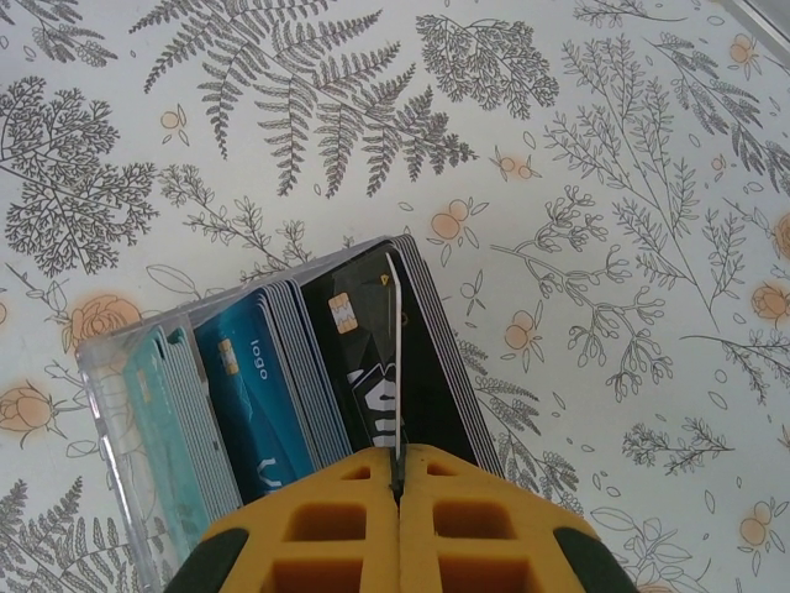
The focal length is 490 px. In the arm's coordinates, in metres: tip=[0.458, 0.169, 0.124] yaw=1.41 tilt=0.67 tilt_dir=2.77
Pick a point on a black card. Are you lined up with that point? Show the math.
Black card: pixel (352, 358)
Spot straight below the gripper: (372, 446)
Error right in the image ≈ -0.006 m
Error up in the image ≈ 0.025 m
Image right, in the arm's axes = (cos(yaw), sin(yaw)) = (cos(1.41), sin(1.41)) = (0.160, 0.987)
Image up, in the arm's axes = (-sin(yaw), cos(yaw)) = (-0.987, 0.160)
Move = error right × image right + error up × image up = -0.006 × (0.160, 0.987) + 0.025 × (-0.987, 0.160) = (-0.026, -0.002) m
New position = tip + move = (0.458, 0.169) + (-0.026, -0.002) = (0.432, 0.167) m
Distance to move = √((-0.026)² + (-0.002)²) = 0.026 m
Lined up (within 0.02 m)? 0.026 ≥ 0.02, so no
